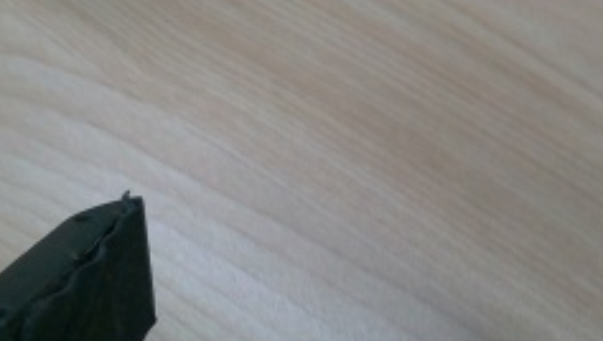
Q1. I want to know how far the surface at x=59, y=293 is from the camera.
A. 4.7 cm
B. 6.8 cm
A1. B.

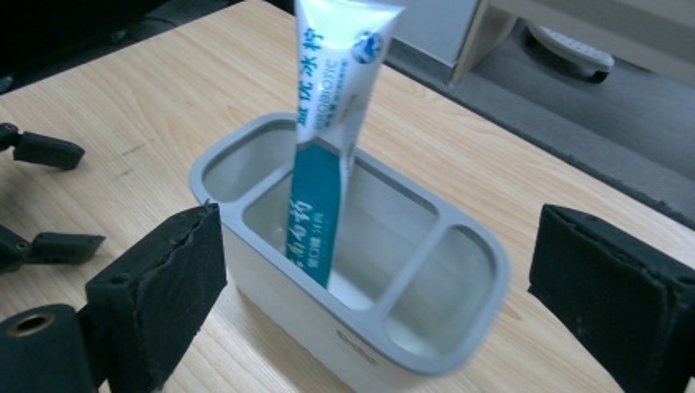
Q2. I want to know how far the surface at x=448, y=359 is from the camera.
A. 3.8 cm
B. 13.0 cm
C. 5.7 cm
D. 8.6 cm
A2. B.

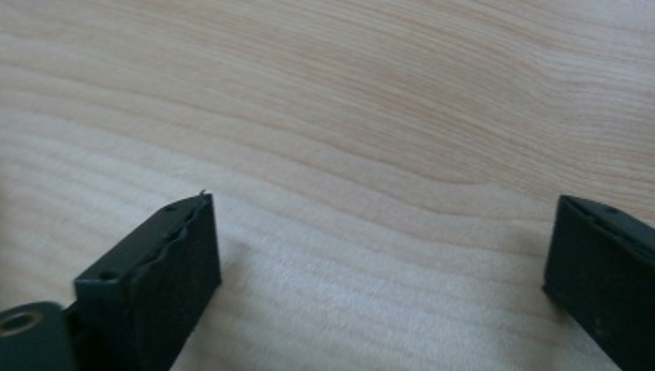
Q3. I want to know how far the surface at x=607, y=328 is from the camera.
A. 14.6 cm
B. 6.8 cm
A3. B.

